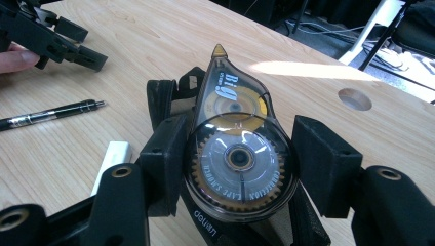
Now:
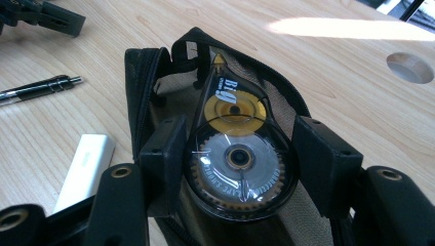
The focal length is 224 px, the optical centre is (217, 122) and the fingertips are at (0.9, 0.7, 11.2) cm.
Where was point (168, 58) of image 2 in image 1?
[176, 88]
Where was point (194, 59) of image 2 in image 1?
[194, 89]
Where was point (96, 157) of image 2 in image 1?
[121, 158]
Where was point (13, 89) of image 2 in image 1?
[52, 109]
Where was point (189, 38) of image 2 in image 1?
[192, 73]
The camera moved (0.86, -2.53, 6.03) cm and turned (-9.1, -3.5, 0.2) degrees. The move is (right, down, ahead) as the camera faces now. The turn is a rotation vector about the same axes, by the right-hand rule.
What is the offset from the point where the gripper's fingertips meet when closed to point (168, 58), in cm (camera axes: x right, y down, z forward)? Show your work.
Match in image 1: (176, 88)
Lens distortion: small
Corrected for the turn = (176, 88) rotated by (9.1, 3.5, -0.2) degrees = (189, 51)
Disparity in x = 189 − 168 = 21 px
Pixels from centre = 189 − 217 = -28 px
Depth = (focal length × move right − pixels from centre × move ahead) ÷ disparity = (224 × 0.86 − (-28) × 6.03) ÷ 21 = (192.64 − (-168.84)) ÷ 21 = 361.48 ÷ 21 = 17.2 cm
Right of the camera = (x − centre x) × depth ÷ focal length = (168 − 217) × 17.2 ÷ 224 = -3.8 cm
Down from the camera = (y − centre y) × depth ÷ focal length = (58 − 122) × 17.2 ÷ 224 = -4.9 cm
From the fingertips = (right, down, depth) − fingertips = (-3.8, -4.9, 17.2) − (0.9, 0.7, 11.2) = (-4.7, -5.6, 6.0) cm
Between the fingers? no
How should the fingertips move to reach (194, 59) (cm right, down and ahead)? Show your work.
Match in image 1: (194, 89)
Lens distortion: small
Corrected for the turn = (194, 89) rotated by (9.1, 3.5, -0.2) degrees = (207, 52)
Disparity in x = 207 − 194 = 13 px
Pixels from centre = 207 − 217 = -10 px
Depth = (focal length × move right − pixels from centre × move ahead) ÷ disparity = (224 × 0.86 − (-10) × 6.03) ÷ 13 = (192.64 − (-60.3)) ÷ 13 = 252.94 ÷ 13 = 19.5 cm
Right of the camera = (x − centre x) × depth ÷ focal length = (194 − 217) × 19.5 ÷ 224 = -2.0 cm
Down from the camera = (y − centre y) × depth ÷ focal length = (59 − 122) × 19.5 ÷ 224 = -5.5 cm
From the fingertips = (right, down, depth) − fingertips = (-2.0, -5.5, 19.5) − (0.9, 0.7, 11.2) = (-2.9, -6.2, 8.3) cm
Between the fingers? no
